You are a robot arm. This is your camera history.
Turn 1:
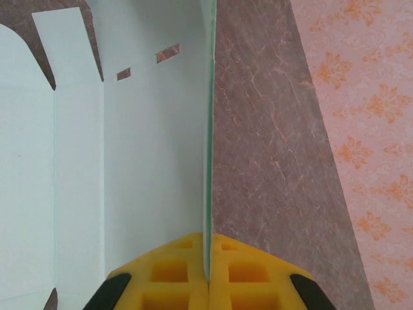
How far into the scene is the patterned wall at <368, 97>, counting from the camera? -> 37.8 cm
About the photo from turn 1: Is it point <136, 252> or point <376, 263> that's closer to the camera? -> point <136, 252>
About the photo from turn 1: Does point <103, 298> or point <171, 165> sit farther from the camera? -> point <171, 165>
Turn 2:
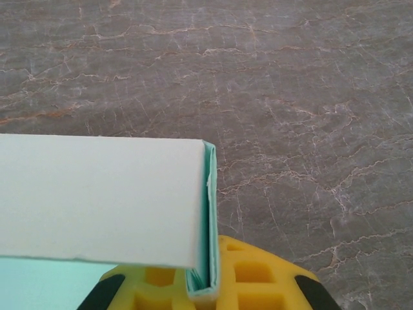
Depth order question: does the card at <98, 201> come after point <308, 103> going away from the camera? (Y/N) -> N
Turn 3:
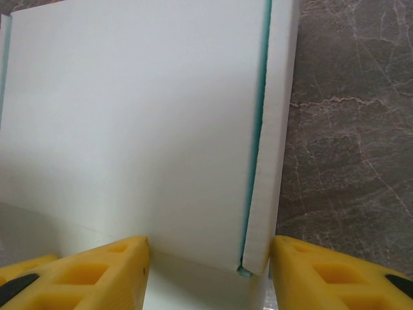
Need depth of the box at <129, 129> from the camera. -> 10.1 cm
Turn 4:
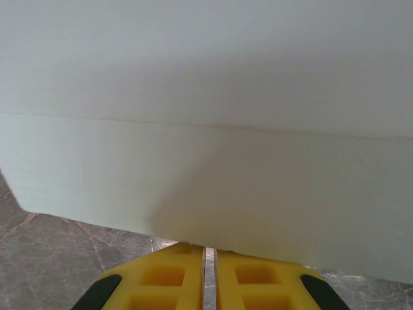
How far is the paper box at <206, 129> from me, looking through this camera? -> 6.8 cm
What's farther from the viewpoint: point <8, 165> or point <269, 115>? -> point <8, 165>
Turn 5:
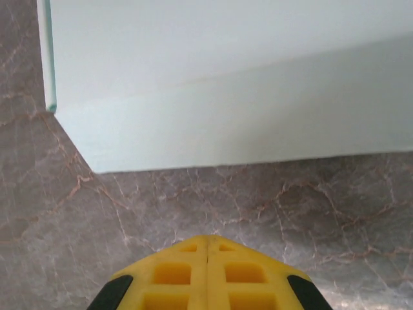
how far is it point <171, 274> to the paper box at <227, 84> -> 6.7 cm
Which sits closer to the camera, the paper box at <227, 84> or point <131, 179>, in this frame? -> the paper box at <227, 84>
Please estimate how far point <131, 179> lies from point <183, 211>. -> 4.0 cm
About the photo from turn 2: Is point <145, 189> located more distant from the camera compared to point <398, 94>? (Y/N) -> N
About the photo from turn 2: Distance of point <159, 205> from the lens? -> 6.1 cm
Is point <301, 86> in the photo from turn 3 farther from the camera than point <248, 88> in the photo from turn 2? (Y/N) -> N
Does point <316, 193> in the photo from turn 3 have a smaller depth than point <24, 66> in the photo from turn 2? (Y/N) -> Y
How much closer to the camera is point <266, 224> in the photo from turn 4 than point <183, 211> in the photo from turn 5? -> 6.8 cm
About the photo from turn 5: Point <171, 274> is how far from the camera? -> 7.1 cm
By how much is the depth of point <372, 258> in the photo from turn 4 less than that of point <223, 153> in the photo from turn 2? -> 13.8 cm
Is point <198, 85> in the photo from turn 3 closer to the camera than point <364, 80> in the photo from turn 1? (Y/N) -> Y
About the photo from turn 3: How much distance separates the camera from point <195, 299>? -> 8.8 cm
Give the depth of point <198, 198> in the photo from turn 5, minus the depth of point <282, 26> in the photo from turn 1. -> -24.5 cm
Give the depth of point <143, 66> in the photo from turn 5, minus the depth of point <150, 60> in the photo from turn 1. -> -2.2 cm
